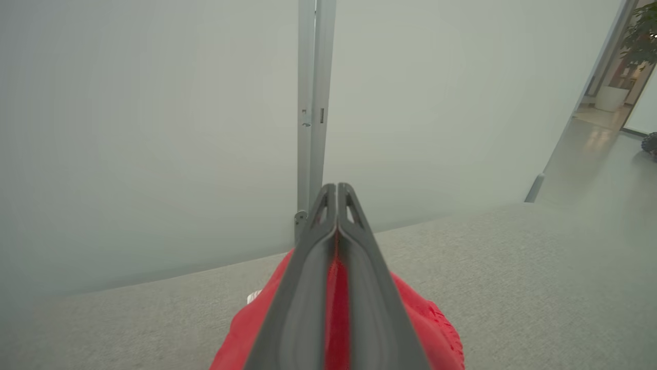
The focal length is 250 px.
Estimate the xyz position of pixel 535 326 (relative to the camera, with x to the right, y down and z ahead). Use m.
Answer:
(0.227, 0.165, 0.265)

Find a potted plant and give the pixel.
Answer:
(641, 36)

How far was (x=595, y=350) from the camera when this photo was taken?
25.4 cm

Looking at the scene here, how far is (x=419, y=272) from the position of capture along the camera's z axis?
11.96 inches

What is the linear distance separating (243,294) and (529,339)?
1.008 ft

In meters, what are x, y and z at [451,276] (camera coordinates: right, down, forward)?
(0.152, 0.123, 0.308)

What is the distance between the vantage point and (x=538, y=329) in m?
0.262

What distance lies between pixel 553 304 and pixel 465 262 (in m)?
0.110

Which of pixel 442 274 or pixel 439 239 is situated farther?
pixel 439 239

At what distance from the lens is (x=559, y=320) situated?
0.916ft

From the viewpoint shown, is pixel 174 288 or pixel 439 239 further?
pixel 439 239

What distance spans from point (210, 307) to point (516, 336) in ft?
1.042

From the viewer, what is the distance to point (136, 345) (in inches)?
8.47

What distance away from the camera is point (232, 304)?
0.848ft

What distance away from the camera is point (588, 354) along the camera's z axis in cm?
24.8

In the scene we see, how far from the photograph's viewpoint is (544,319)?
277 mm

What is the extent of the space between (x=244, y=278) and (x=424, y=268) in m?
0.221
